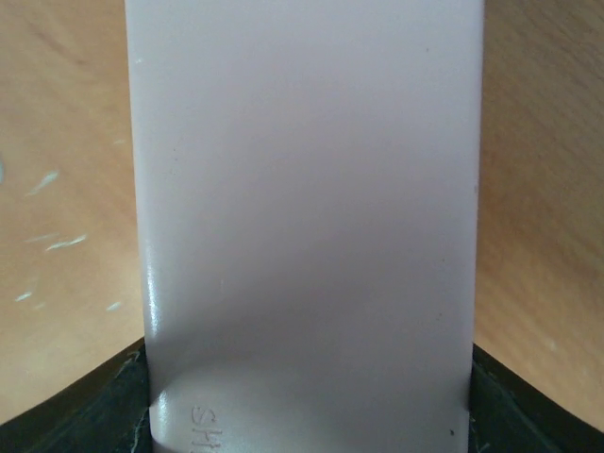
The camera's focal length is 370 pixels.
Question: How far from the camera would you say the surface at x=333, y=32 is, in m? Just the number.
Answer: 0.068

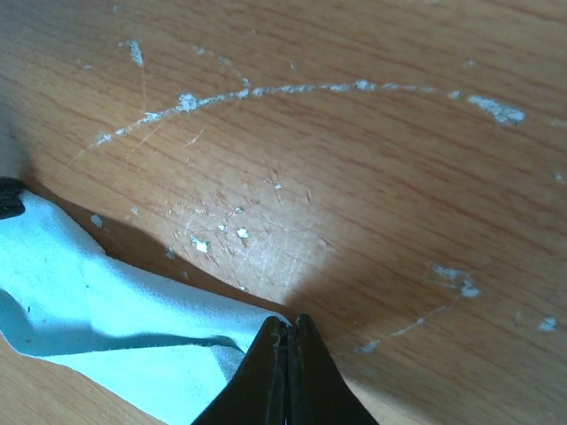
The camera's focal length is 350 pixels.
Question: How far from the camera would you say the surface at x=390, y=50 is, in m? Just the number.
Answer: 0.072

